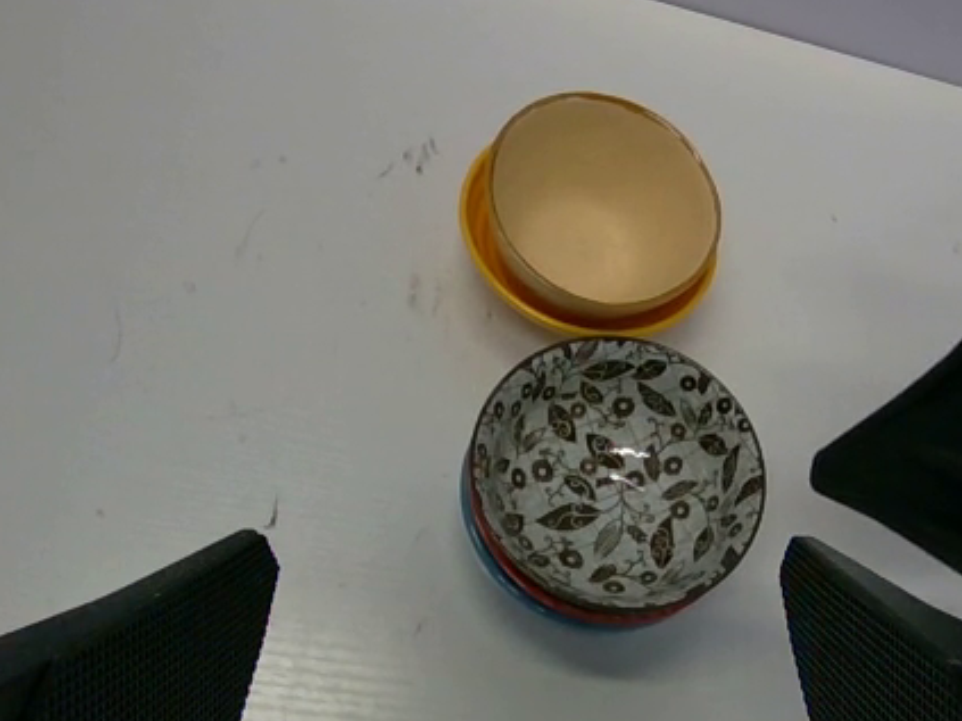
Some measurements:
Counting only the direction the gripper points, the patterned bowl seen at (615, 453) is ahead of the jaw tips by 0.17 m.
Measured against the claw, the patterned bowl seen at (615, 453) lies right.
